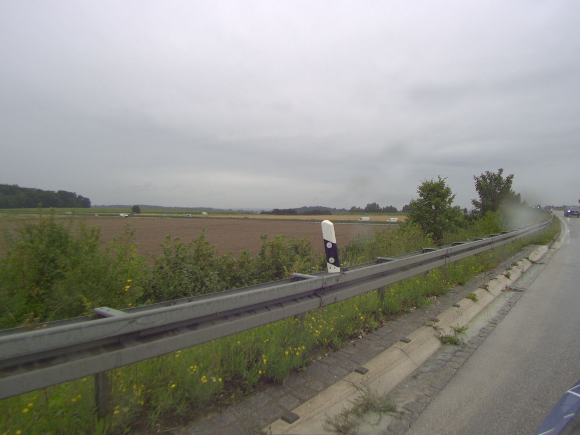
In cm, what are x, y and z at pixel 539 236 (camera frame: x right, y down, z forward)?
(1168, 85, 1683)

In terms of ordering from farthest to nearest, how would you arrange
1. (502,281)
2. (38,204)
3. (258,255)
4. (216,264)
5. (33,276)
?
(258,255)
(216,264)
(502,281)
(38,204)
(33,276)

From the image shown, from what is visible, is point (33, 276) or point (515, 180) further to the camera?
point (515, 180)

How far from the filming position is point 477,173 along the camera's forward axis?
1348 inches

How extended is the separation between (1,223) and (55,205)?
0.65m

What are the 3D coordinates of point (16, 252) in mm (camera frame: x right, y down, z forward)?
(-3507, 437, 4625)

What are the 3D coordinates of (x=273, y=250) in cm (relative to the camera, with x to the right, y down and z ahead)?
(-43, 86, 973)

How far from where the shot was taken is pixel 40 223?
499cm

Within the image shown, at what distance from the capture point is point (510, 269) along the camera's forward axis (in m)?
8.64

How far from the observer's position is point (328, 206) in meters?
3.79

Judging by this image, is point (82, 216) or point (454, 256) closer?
point (82, 216)

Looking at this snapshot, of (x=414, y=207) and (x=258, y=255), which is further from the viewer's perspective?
(x=414, y=207)

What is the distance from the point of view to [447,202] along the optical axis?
21.9 m

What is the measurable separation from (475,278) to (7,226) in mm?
8286

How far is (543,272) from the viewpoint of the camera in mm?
9298

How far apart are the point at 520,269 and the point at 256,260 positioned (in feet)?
22.8

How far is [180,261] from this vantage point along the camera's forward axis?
9249mm

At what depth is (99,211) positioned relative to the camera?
217 inches

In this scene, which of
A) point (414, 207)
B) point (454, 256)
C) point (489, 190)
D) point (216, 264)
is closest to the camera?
point (454, 256)

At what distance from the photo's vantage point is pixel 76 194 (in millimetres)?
5339

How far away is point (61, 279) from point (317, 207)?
3771 mm

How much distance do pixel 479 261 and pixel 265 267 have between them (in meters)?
5.81

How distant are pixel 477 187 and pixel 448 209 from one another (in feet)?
49.2
